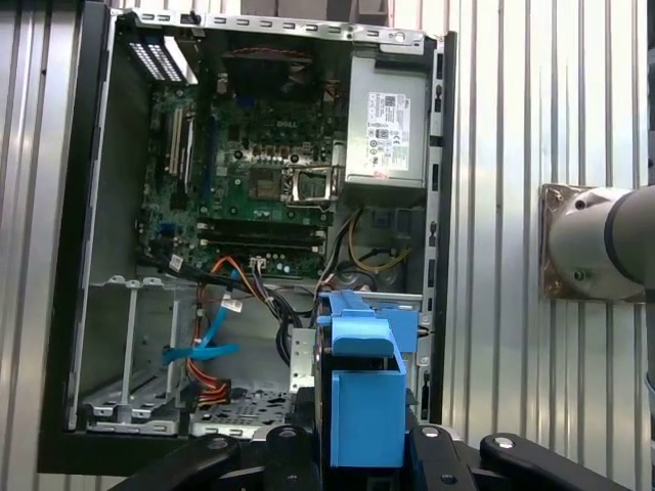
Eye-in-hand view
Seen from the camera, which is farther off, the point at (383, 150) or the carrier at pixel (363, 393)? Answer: The point at (383, 150).
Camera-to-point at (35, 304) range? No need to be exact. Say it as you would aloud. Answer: Fifty-three centimetres.
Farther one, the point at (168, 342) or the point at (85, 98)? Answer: The point at (168, 342).
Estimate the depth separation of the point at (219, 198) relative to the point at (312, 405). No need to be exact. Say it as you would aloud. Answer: Thirty-nine centimetres.
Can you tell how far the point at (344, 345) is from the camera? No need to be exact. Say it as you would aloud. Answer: Eleven centimetres.
